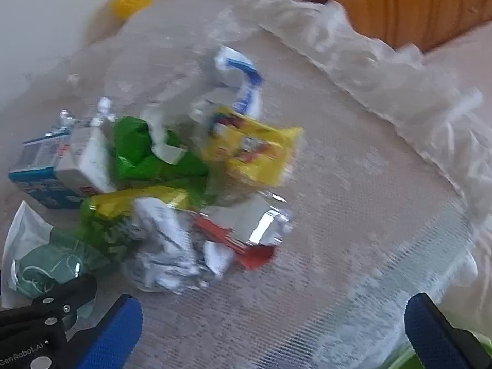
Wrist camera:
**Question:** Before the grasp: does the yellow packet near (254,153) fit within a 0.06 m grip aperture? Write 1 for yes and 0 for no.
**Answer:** 1

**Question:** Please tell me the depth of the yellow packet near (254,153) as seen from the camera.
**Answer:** About 0.23 m

